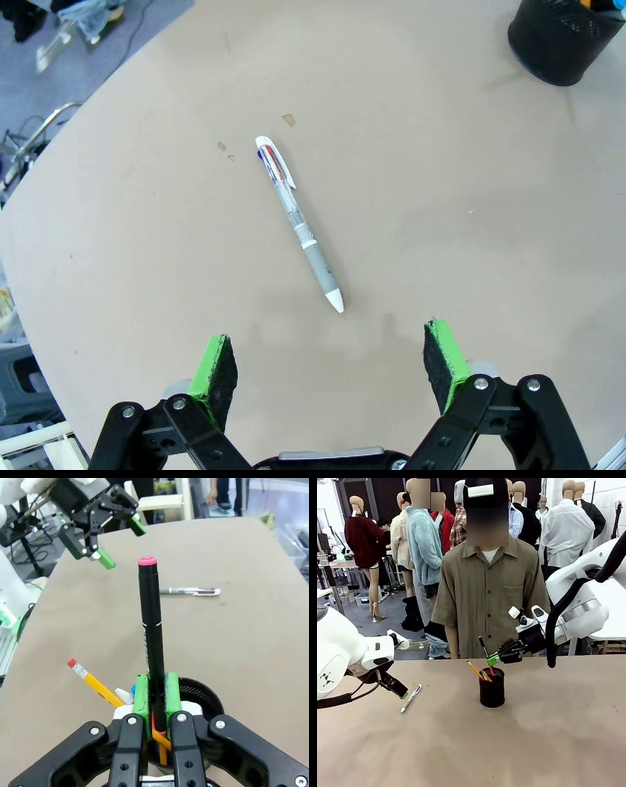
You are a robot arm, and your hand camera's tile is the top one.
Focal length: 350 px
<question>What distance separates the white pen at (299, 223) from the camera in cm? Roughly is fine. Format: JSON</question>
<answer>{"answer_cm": 25}</answer>
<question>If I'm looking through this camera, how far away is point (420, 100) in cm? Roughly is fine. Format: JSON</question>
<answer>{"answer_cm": 25}</answer>
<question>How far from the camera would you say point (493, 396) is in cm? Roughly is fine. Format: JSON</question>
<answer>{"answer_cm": 9}</answer>
